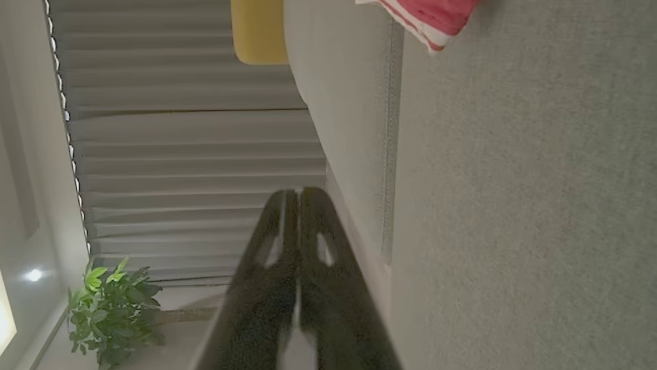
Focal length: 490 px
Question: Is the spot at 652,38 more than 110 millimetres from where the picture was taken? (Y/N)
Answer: Y

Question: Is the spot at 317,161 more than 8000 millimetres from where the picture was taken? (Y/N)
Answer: N

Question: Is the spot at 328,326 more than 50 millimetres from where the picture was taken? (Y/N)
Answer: Y

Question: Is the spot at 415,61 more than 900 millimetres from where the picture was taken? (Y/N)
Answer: N

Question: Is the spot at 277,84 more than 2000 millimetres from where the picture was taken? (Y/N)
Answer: Y

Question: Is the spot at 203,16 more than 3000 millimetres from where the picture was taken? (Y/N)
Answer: Y

